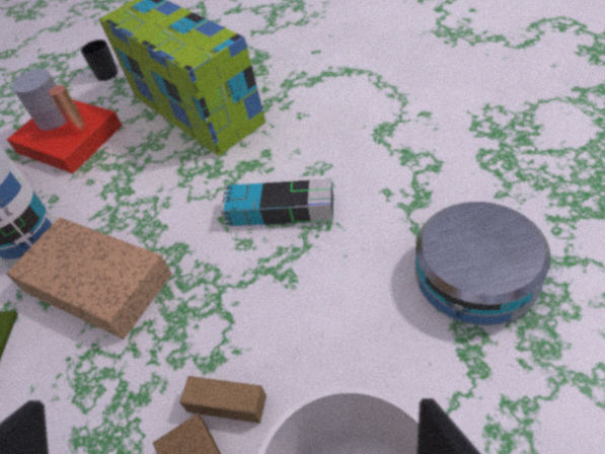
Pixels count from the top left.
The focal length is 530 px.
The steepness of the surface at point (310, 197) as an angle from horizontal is 0°.
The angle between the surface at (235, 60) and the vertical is 0°.
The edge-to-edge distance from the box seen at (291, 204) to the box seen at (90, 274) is 0.060 m.
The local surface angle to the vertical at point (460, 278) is 90°.
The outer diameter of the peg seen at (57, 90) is 0.016 m.
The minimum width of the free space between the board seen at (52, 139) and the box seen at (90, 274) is 0.086 m.
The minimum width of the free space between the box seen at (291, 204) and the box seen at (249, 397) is 0.140 m.
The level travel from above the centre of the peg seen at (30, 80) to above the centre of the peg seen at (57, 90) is 0.044 m.
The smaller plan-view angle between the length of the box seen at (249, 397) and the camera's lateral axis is 10°.
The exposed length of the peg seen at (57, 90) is 0.048 m.
